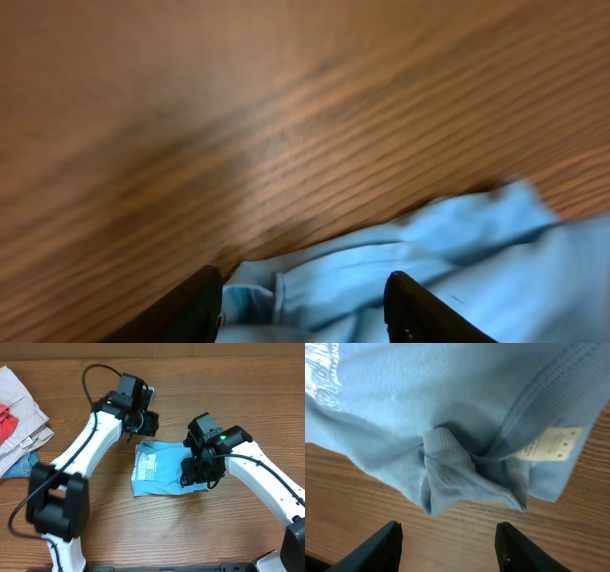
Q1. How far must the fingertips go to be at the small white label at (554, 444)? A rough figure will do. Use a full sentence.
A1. The straight-line distance between the gripper tips and the small white label at (554, 444) is 9 centimetres.

